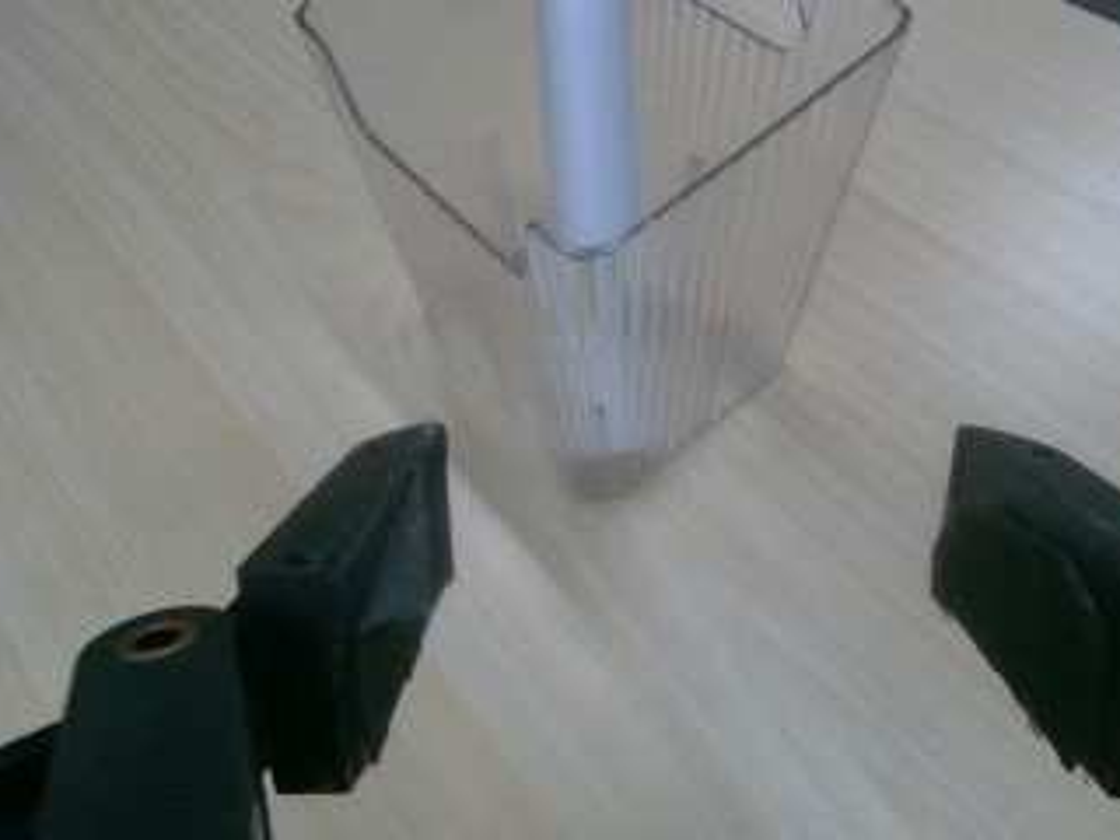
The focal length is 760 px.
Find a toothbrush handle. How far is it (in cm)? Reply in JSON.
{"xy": [589, 113], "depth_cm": 18.9}
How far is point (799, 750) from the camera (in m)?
0.191
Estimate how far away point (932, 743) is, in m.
0.191
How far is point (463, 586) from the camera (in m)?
0.212
